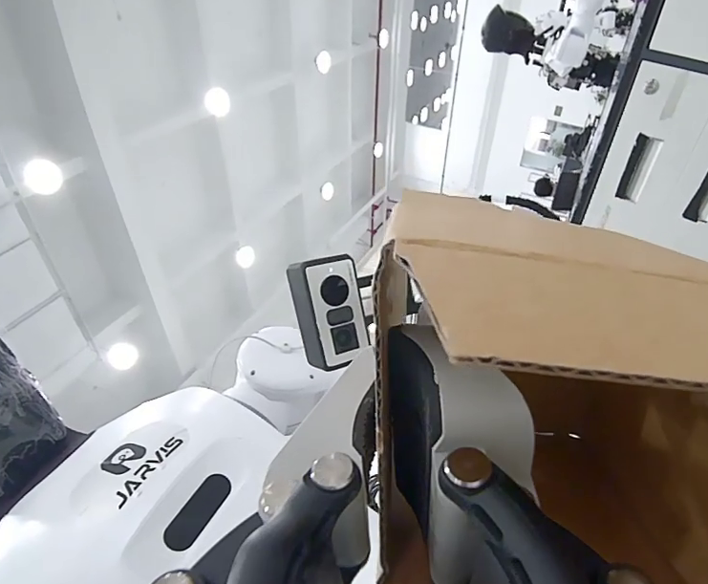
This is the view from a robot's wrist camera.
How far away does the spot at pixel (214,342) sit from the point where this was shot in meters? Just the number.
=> 4.30
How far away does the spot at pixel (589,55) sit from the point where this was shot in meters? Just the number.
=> 1.88
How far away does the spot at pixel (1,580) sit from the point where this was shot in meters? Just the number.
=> 0.33
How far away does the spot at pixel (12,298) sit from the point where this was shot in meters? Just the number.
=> 3.02
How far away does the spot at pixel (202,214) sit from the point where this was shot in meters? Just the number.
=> 4.09
